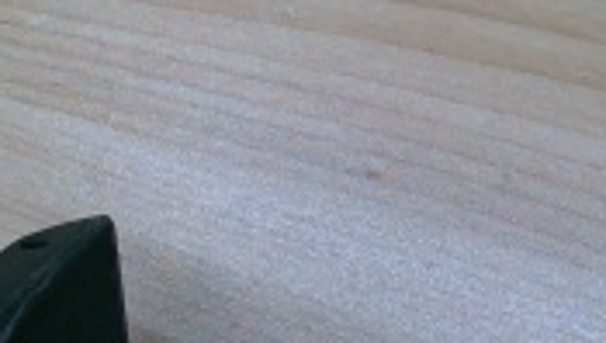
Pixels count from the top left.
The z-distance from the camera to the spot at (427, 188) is 11.2 cm.
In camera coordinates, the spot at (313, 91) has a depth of 12.3 cm.
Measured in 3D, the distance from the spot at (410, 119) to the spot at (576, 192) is 2.8 cm.
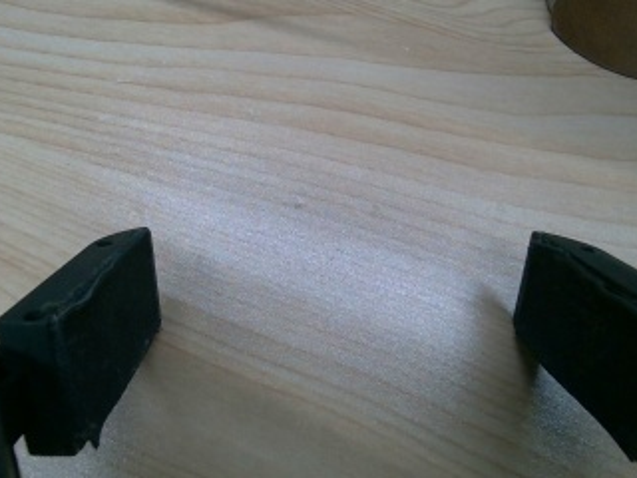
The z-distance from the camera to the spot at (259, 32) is 14.3 cm.
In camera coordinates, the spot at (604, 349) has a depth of 6.9 cm.
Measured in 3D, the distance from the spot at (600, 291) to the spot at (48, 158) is 13.3 cm.
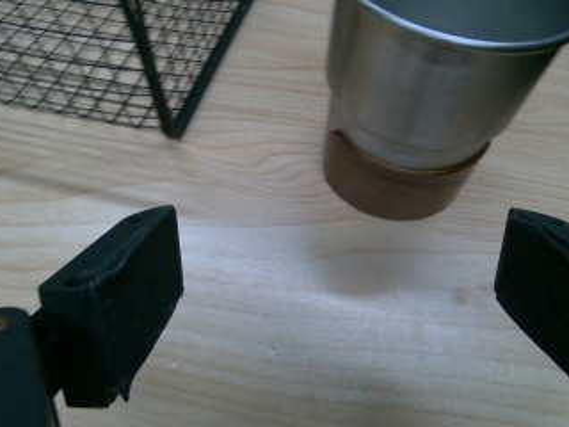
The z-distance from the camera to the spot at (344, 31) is 10.9 cm.
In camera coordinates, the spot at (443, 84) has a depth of 10.2 cm.
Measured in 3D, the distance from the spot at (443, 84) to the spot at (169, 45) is 17.2 cm.
